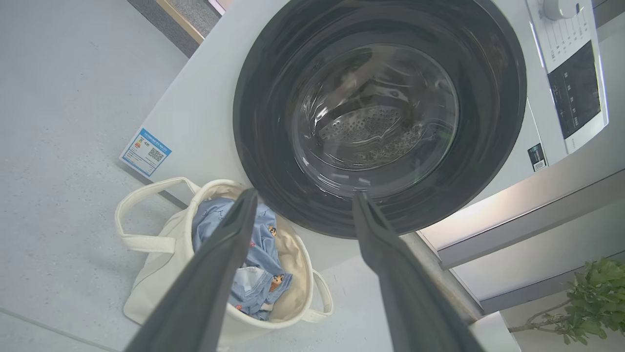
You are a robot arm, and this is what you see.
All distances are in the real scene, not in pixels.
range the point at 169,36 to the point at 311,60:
0.933 meters
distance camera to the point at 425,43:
0.368 meters
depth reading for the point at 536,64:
0.362 meters
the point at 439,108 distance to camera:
0.422 meters
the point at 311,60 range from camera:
0.375 meters
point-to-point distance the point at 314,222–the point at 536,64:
0.482 meters
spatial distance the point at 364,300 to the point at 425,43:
1.040 meters
